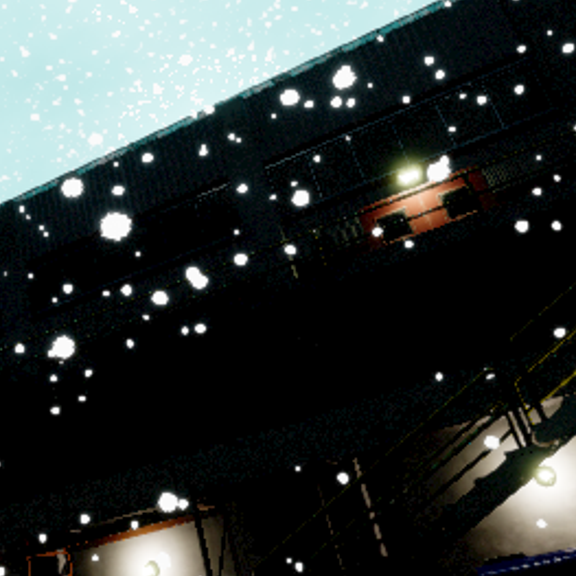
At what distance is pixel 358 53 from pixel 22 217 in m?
11.3

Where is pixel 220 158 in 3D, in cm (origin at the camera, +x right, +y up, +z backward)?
(-210, 377, -1994)

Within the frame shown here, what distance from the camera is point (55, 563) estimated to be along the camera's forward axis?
696 inches

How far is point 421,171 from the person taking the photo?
18252 mm

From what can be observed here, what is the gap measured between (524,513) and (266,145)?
10.8m

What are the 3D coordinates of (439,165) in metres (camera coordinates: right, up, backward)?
(1.01, 0.89, -5.23)

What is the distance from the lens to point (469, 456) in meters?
16.2

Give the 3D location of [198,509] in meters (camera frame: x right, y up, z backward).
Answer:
(-2.10, -4.76, -15.42)

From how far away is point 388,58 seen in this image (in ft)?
63.6

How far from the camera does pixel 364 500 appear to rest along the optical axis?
16274 millimetres

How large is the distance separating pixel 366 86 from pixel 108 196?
8087 mm

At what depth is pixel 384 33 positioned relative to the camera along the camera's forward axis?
19.6 meters

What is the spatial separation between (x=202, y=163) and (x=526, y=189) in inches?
331

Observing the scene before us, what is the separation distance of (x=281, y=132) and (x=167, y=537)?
11.1 m

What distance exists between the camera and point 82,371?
15562 mm

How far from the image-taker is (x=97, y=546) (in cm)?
1760

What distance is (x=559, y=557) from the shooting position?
7.97 metres
